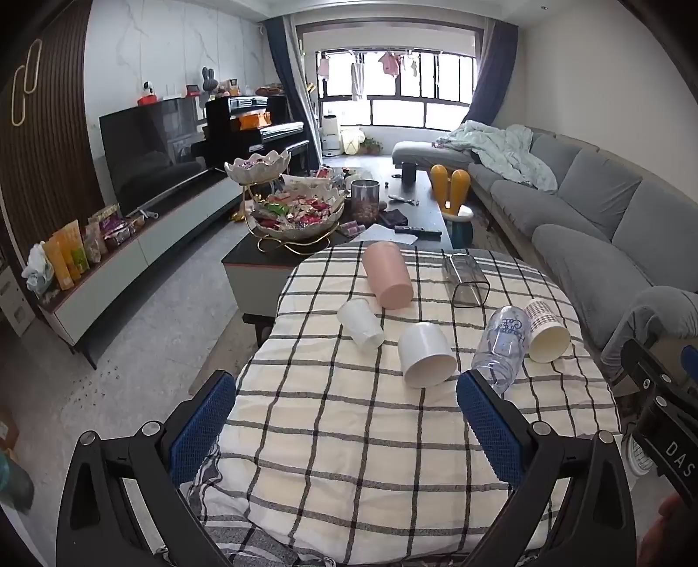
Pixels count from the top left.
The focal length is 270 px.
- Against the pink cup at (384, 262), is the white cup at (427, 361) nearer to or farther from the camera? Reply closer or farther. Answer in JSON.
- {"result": "closer"}
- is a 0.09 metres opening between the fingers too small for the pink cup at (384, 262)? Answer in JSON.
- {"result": false}
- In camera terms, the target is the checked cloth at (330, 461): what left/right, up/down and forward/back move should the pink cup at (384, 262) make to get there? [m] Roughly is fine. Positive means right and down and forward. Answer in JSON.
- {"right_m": -0.08, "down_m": 0.24, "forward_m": -0.18}
